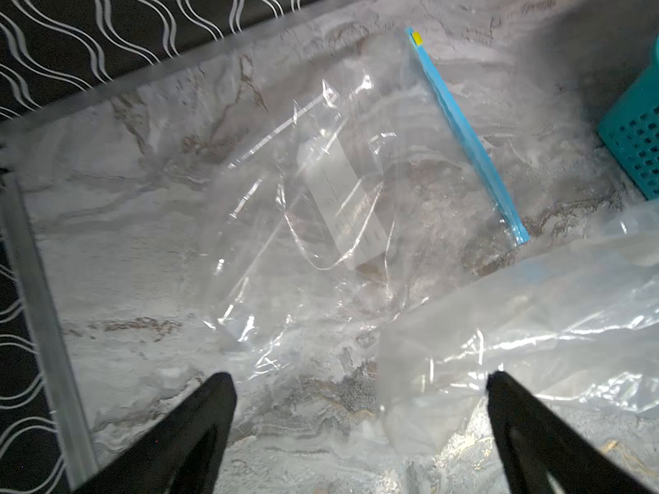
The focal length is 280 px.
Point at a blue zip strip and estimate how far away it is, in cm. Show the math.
Pixel: (460, 126)
Edge pixels: (406, 29), (526, 241)
Span in the image = sqrt((526 - 406)^2 + (241 - 29)^2) = 244 px
Actual span ≈ 27.5 cm
Depth = focal length * actual span / span in the image = 280 * 27.5 / 244 = 31.6 cm
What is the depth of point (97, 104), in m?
0.305
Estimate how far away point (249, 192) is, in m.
0.295
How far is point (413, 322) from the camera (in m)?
0.281
